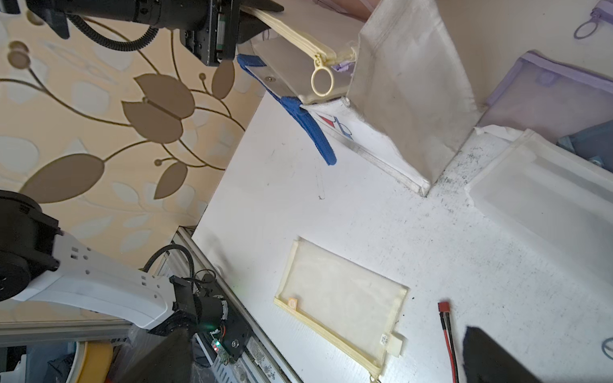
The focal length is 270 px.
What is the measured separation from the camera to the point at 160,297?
462mm

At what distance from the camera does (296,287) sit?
49.6 cm

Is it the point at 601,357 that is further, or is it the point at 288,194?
the point at 288,194

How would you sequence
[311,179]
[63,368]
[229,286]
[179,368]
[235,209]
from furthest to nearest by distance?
[63,368]
[235,209]
[229,286]
[311,179]
[179,368]

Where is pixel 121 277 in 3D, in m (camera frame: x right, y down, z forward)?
(-0.269, 0.118, 0.410)

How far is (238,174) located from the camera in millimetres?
718

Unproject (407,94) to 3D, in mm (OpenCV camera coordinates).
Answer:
(118, -105, 306)

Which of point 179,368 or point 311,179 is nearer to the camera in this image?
point 179,368

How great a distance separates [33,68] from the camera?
54.1 cm

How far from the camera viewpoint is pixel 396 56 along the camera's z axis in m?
0.276

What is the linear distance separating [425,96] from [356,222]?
0.218m

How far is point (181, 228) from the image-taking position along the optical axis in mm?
833

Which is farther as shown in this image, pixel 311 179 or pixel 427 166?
pixel 311 179

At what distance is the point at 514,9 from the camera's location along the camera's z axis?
0.398 meters

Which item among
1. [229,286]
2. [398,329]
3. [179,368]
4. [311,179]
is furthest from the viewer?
[229,286]

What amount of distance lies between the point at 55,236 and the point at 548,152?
0.616 m

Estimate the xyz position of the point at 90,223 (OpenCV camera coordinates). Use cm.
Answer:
(-52.5, 7.4, 68.8)

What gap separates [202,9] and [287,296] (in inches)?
16.73

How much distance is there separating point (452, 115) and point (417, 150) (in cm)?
7.6

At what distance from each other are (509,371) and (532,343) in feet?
1.010

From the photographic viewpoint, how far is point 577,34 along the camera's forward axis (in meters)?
0.337

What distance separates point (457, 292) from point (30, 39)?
82.2cm

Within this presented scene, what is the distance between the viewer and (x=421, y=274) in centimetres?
37.3
